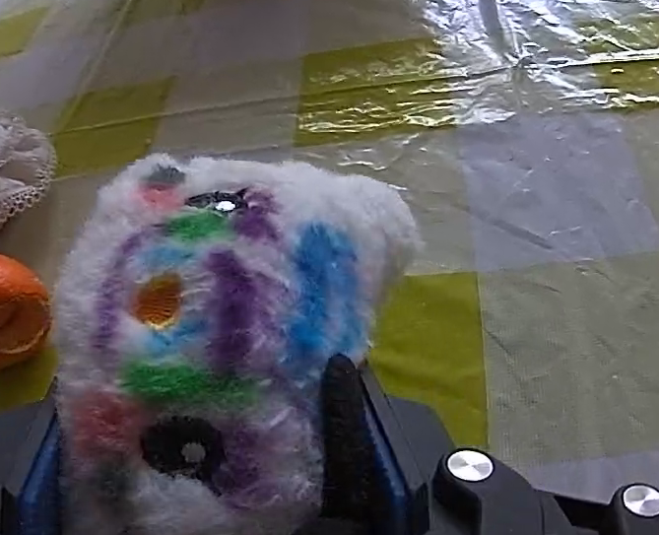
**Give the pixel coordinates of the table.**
(530, 83)

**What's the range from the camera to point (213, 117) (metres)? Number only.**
0.224

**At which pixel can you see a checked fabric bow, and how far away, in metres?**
checked fabric bow not found

